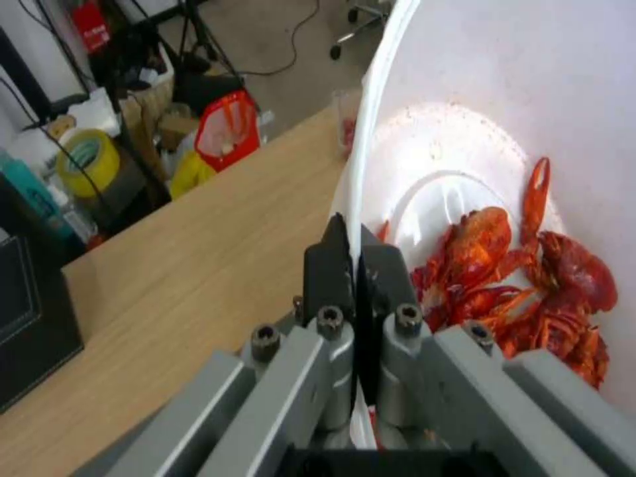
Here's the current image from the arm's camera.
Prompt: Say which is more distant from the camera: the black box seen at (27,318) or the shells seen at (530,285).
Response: The black box.

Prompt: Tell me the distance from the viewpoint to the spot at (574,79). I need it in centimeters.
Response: 20.1 centimeters.

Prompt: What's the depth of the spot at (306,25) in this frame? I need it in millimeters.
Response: 2273 millimeters.

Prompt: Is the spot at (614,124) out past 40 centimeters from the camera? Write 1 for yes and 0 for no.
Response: 0

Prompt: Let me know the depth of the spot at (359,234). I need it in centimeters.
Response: 13.0 centimeters.

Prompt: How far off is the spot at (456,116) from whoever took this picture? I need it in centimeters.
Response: 22.4 centimeters.

